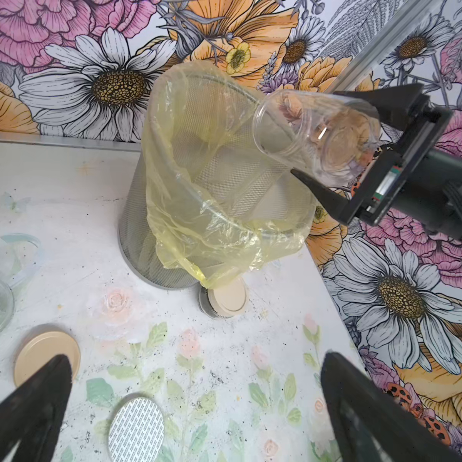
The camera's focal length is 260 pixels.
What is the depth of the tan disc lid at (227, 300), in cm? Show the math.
Physical size ≈ 7.3 cm
Edge pixels: (212, 307), (247, 292)
Size in pixels = √((247 - 212)² + (307 - 292)²) = 38 px
Depth = focal length × physical size / size in pixels = 260 × 7.3 / 38 = 49.9 cm
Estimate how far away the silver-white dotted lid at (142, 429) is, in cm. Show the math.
Physical size ≈ 7.8 cm
Edge pixels: (109, 429), (163, 429)
Size in pixels = 163 - 109 = 54 px
Depth = focal length × physical size / size in pixels = 260 × 7.8 / 54 = 37.6 cm
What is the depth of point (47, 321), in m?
0.389
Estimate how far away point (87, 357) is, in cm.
39.2
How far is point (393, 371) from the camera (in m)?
0.669
